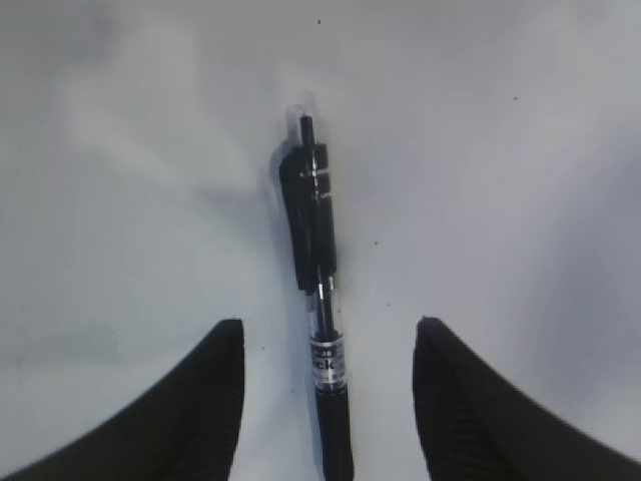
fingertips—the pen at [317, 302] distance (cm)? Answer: Roughly 4.5 cm
